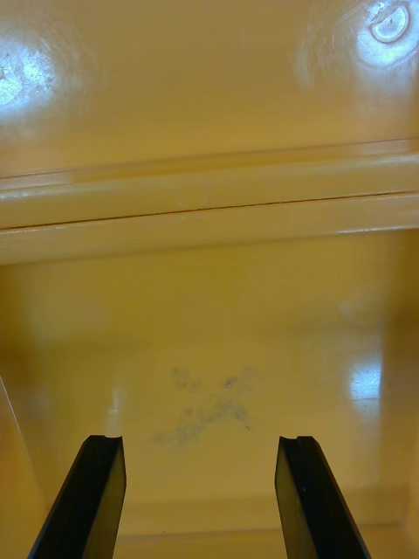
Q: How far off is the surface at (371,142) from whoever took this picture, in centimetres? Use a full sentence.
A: The estimated depth of the surface at (371,142) from the camera is 19.0 cm.
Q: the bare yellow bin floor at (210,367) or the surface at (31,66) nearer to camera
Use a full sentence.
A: Looking at the bare yellow bin floor at (210,367) and the surface at (31,66), what sits nearer the lens is the surface at (31,66).
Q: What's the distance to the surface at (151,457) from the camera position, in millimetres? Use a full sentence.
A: The surface at (151,457) lies at roughly 265 mm from the camera.
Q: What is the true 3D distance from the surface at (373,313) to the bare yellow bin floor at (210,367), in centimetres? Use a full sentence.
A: Measured in 3D, the distance from the surface at (373,313) to the bare yellow bin floor at (210,367) is 11.4 cm.
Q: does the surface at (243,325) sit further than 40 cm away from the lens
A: no
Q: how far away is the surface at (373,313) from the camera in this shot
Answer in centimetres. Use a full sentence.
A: The depth of the surface at (373,313) is 22.4 cm.
